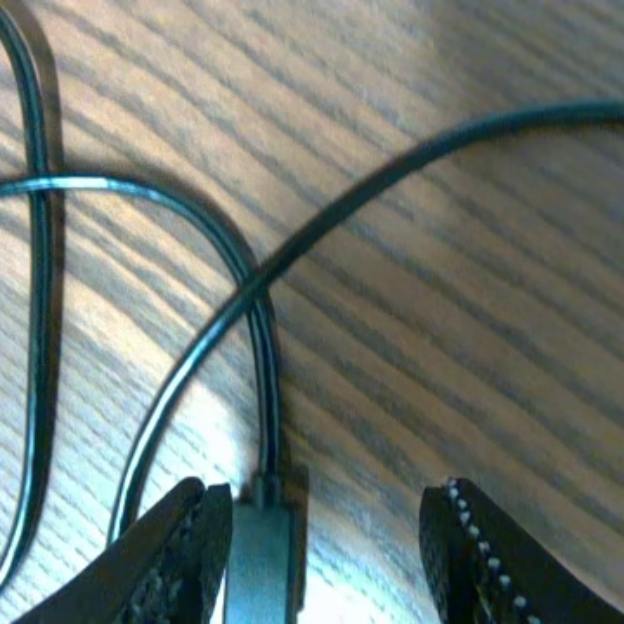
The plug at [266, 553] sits 1 in from the gripper's fingertips.
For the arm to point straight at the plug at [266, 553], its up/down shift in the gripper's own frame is 1 in down.
